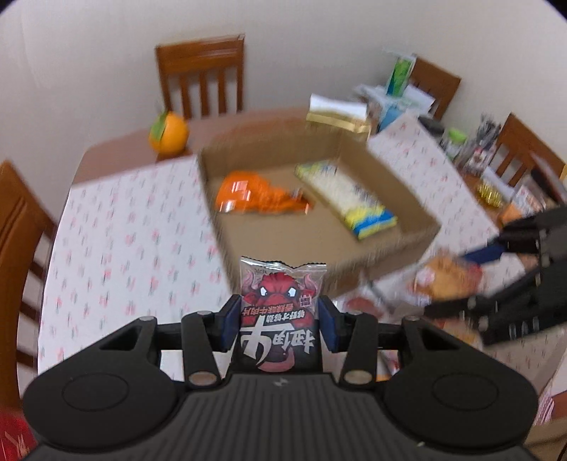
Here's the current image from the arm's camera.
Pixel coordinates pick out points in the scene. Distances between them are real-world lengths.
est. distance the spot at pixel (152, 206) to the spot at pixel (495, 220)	26.1 inches
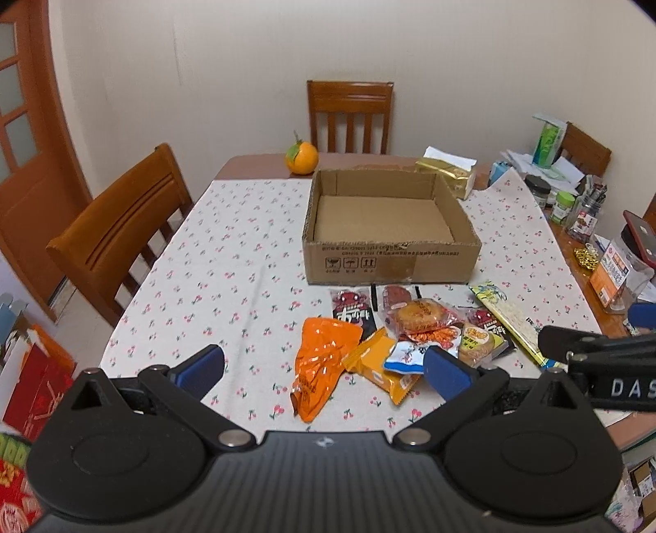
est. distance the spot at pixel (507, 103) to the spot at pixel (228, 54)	54.8 inches
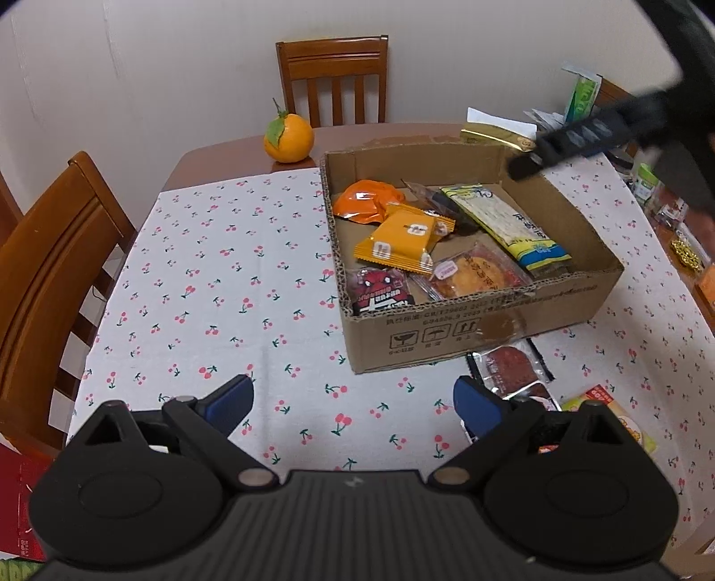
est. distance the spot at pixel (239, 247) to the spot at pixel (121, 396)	8.3 inches
